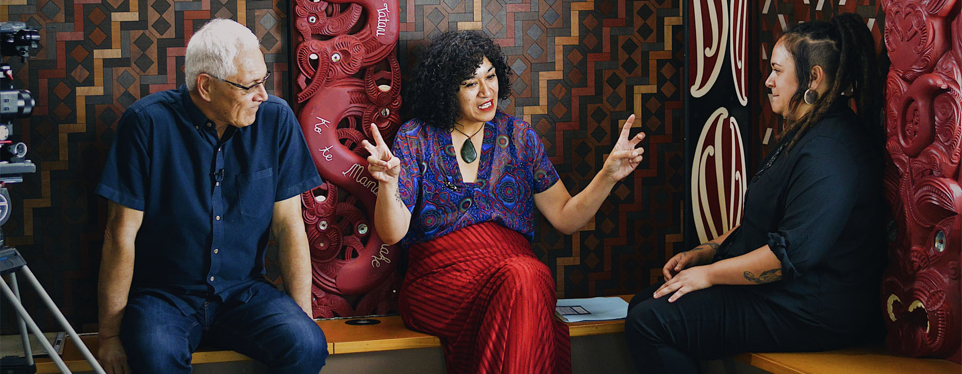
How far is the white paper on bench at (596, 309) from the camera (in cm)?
340.6
